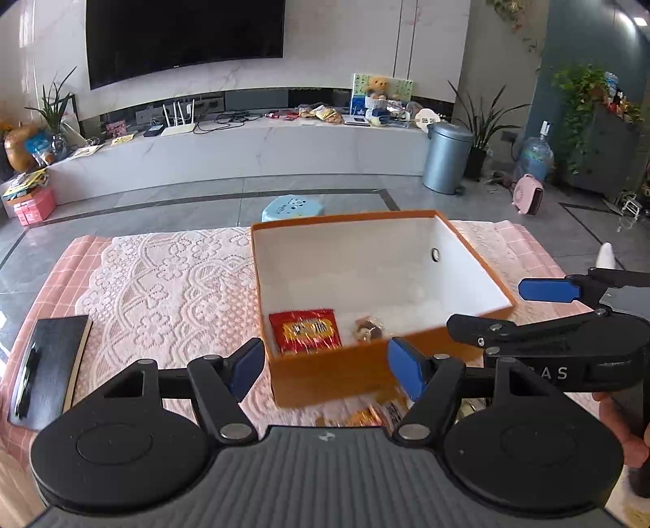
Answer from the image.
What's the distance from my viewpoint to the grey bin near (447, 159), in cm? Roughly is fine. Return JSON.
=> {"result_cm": 152}
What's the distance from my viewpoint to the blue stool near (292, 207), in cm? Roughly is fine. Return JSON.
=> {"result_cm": 113}
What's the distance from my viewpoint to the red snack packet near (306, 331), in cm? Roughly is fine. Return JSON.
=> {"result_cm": 37}
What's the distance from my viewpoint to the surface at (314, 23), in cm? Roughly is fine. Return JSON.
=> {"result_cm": 126}
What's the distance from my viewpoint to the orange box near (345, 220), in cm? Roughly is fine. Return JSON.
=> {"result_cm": 42}
